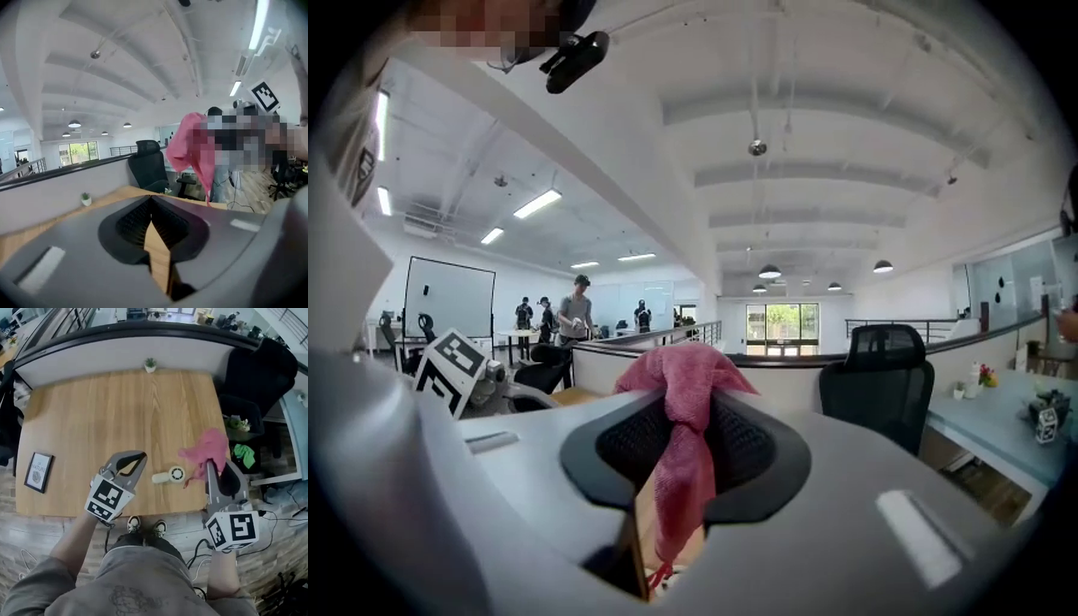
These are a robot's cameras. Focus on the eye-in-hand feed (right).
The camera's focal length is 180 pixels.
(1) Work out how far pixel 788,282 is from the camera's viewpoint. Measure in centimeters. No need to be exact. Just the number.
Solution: 608
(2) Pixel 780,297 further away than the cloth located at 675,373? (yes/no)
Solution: Yes
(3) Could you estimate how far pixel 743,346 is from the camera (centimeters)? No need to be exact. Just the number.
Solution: 642
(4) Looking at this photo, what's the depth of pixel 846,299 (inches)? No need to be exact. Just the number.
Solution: 225
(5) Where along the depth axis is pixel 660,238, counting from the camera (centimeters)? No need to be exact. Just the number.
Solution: 223
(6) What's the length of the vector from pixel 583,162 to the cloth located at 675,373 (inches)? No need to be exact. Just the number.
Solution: 56
